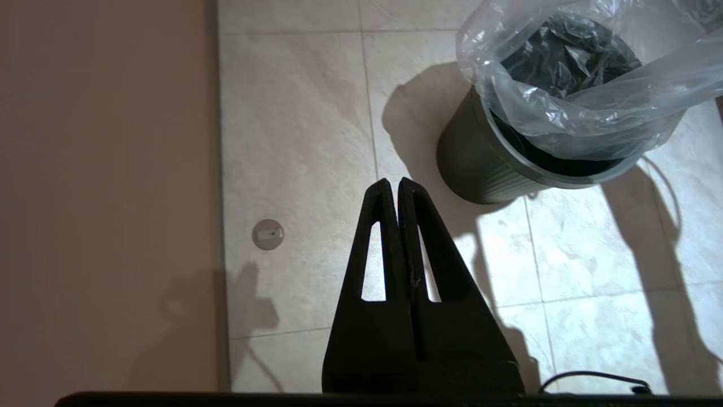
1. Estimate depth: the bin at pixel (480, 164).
57.2 cm
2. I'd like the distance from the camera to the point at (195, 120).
62.6 cm
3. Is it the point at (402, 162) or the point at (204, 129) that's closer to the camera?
The point at (204, 129)
